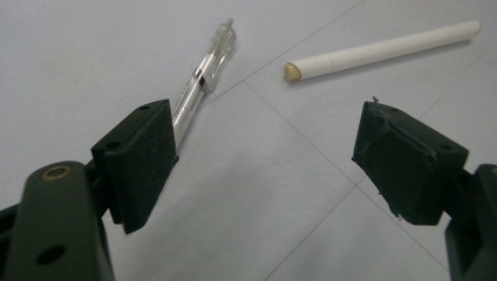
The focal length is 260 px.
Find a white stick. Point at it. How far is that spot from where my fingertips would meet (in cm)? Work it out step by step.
Where the fingertips would meet: pixel (259, 129), depth ≈ 10.8 cm
White stick: pixel (380, 49), depth ≈ 16.7 cm
Ahead = object depth - fingertip depth = 16.7 - 10.8 = 5.9 cm
Right of the fingertips ≈ 8.2 cm
Down from the fingertips ≈ -5.5 cm
Straight-line distance = √(ahead² + right² + down²) = √(5.9² + 8.2² + (-5.5)²) = 11.5 cm
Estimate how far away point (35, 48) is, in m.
0.172
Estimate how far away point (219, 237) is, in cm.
12.1
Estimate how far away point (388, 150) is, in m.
0.083
